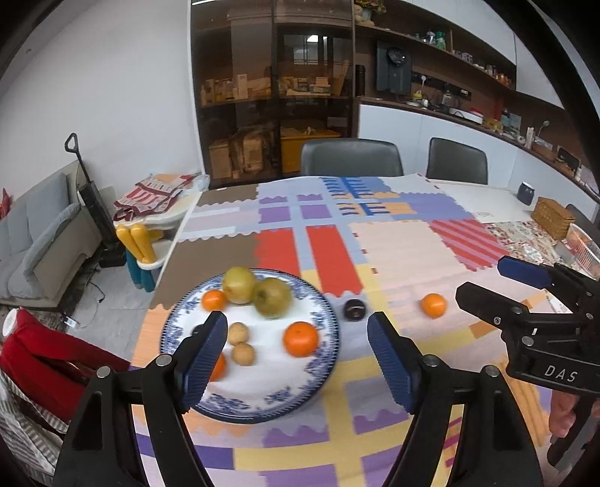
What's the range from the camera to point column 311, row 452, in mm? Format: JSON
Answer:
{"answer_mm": 159}
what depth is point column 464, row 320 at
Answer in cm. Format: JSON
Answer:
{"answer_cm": 26.2}
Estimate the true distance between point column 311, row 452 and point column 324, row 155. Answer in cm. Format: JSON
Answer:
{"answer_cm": 72.7}
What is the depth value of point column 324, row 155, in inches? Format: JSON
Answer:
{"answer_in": 26.7}
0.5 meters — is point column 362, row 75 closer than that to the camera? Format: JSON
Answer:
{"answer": false}
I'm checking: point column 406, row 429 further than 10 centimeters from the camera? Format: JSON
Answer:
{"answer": true}
